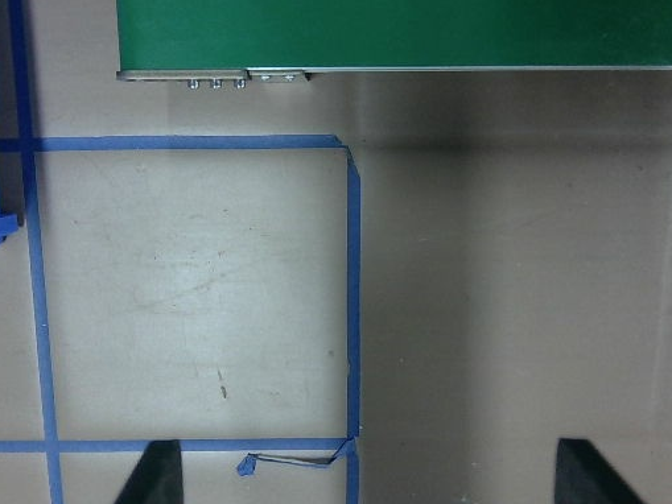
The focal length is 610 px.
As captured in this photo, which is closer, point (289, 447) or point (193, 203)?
point (193, 203)

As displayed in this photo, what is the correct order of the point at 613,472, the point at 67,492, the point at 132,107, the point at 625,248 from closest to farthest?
the point at 613,472 < the point at 132,107 < the point at 625,248 < the point at 67,492

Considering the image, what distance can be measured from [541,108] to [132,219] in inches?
12.34

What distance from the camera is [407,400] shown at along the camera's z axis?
0.490 m

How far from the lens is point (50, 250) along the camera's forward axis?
0.460m

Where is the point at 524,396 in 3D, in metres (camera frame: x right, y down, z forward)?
(0.149, 0.114, 0.491)

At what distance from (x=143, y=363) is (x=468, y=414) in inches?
10.22

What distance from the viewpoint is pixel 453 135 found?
0.449m

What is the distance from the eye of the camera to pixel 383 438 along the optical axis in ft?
1.627

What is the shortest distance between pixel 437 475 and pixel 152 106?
0.365 metres

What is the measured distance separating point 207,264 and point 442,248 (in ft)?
0.587

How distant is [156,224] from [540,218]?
28.9cm

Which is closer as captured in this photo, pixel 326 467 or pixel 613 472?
pixel 613 472

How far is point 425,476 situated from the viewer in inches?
19.82

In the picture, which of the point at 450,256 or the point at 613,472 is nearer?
the point at 613,472

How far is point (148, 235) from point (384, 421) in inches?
9.26

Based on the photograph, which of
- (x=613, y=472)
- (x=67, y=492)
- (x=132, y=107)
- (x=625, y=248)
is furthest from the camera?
(x=67, y=492)

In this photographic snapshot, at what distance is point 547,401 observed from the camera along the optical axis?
49.3 centimetres

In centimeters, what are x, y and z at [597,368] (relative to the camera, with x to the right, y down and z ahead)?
(20.6, 9.2, 48.8)

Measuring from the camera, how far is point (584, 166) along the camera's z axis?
0.456 m

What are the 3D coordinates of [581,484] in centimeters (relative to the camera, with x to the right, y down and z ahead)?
(5.2, 5.0, 13.3)

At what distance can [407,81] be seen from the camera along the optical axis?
44.1 cm

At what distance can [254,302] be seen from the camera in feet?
1.547
